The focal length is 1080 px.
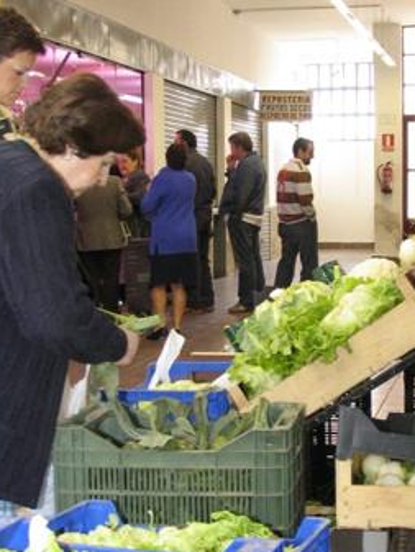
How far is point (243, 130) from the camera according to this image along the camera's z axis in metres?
18.4

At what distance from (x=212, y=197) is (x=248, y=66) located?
728 cm

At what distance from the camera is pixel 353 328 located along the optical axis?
133 inches

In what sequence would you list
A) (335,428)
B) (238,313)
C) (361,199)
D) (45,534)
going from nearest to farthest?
(45,534) < (335,428) < (238,313) < (361,199)

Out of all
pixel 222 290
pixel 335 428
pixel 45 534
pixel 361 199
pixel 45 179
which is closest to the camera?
pixel 45 534

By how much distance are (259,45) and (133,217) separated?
886cm

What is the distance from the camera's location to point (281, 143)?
21.7 metres

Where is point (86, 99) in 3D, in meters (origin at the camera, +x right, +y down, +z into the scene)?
(-0.29, -0.43, 2.68)

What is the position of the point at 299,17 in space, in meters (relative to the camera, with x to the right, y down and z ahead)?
(1.61, -4.53, 18.81)

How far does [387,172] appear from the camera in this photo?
760 inches

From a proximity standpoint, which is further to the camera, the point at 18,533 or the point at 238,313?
the point at 238,313

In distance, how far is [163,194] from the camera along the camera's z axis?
1014 cm

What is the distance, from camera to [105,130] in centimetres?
269

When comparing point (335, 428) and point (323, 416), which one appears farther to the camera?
point (335, 428)

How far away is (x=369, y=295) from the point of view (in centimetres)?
349

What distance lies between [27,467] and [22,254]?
0.54m

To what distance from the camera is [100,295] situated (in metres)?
10.0

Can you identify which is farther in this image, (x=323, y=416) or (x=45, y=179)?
(x=323, y=416)

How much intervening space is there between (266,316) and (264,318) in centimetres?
2

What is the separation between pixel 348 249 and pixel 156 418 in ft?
66.8

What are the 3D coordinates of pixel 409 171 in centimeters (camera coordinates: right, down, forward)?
(418, -218, 2212)

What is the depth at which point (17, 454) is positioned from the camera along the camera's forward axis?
8.51 ft

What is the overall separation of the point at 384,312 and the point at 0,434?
53.5 inches
